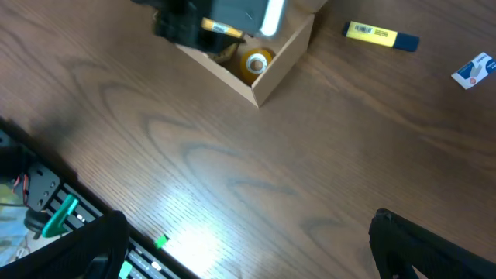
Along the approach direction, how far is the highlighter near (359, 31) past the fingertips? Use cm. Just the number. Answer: 37.6
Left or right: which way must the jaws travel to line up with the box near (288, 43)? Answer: right
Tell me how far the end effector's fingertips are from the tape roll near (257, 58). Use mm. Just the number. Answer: 369
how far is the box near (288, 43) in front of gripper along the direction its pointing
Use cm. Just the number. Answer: 28.6
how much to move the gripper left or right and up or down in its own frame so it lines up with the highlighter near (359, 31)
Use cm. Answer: right 18.4; up 6.1
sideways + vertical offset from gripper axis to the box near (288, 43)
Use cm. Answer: right 5.5; up 4.7
